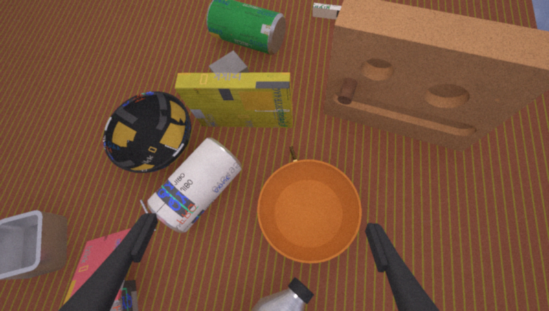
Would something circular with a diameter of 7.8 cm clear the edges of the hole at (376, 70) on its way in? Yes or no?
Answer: No.
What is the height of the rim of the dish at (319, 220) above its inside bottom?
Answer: 3.1 cm.
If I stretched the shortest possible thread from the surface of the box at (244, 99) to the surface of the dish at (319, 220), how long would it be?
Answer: 6.7 cm.
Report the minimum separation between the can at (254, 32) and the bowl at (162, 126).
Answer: 13.9 cm.
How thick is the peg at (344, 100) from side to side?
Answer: 1.7 cm.
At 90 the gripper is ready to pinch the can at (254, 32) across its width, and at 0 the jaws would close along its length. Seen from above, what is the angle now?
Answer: 22°.
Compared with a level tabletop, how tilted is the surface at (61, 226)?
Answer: 90°.
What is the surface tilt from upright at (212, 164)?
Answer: 69°.
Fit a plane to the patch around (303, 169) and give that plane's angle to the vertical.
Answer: 30°.
